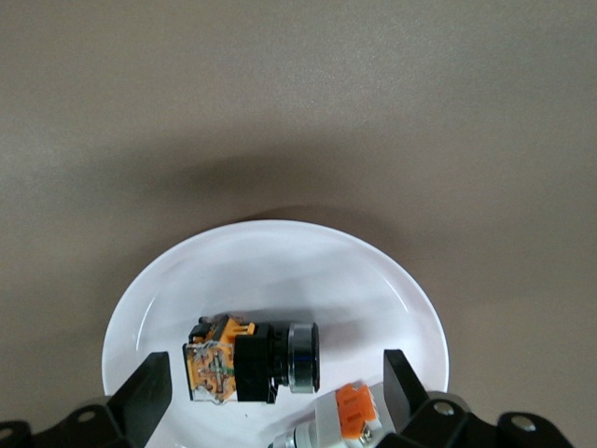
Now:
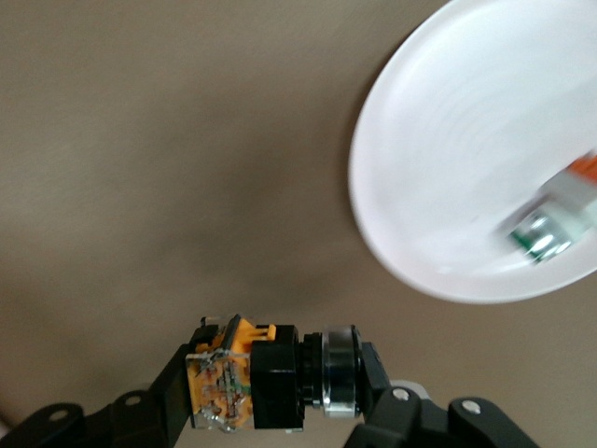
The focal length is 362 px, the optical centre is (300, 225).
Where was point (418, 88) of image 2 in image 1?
[194, 284]
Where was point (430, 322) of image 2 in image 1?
out of view
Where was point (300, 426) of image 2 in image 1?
moved
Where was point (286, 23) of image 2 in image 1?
[73, 189]
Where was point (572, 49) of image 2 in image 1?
[342, 290]
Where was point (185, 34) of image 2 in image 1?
out of view
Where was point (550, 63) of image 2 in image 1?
[323, 296]
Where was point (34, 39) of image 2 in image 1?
out of view
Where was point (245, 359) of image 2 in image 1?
moved
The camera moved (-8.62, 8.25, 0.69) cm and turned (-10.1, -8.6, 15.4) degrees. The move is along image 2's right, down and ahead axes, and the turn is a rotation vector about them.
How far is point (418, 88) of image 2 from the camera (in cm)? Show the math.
In image 1: (194, 284)
Lens distortion: small
Corrected for the turn = (194, 284) rotated by (10.1, 8.6, -15.4) degrees = (262, 237)
Parallax in x = 262 − 418 = -156 px
Pixels from centre = 262 − 300 = -38 px
Depth = (focal length × move right − pixels from centre × move ahead) ÷ parallax = (362 × (-8.62) − (-38) × 0.69) ÷ (-156) = (-3120.44 − (-26.22)) ÷ (-156) = -3094.22 ÷ (-156) = 19.8 cm
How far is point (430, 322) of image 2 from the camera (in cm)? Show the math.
In image 1: out of view, so can't triangulate
Depth by eye ≈ 27.1 cm
